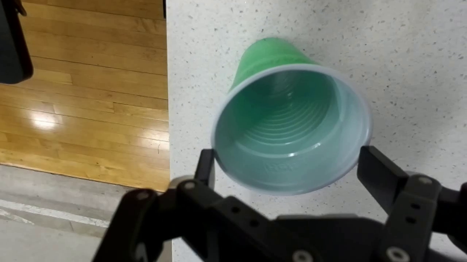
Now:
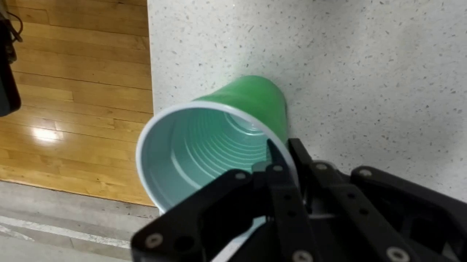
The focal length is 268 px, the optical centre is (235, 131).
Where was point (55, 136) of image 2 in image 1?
[54, 119]
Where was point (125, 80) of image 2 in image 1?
[125, 63]
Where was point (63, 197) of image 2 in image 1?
[62, 181]
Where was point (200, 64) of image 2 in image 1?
[215, 29]
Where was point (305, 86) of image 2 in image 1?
[318, 51]
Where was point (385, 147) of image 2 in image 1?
[392, 113]
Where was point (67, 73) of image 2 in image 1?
[66, 55]
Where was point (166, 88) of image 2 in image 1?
[181, 54]
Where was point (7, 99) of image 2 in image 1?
[20, 64]
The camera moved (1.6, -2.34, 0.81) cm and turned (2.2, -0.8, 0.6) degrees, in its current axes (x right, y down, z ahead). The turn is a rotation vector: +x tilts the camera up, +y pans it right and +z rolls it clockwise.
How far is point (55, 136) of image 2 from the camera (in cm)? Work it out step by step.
Match in image 1: (54, 119)
Lens distortion: small
With the camera's turn undone = (54, 119) rotated by (-2.2, 0.8, -0.6) degrees = (59, 131)
Parallax in y = 131 - 136 = -5 px, too small to triangulate
Depth by eye ≈ 130.8 cm
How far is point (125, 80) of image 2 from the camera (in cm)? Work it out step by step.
Match in image 1: (125, 63)
Lens distortion: small
With the camera's turn undone = (125, 63) rotated by (-2.2, 0.8, -0.6) degrees = (130, 75)
Parallax in x = 130 - 125 = 5 px, too small to triangulate
Depth by eye ≈ 113.8 cm
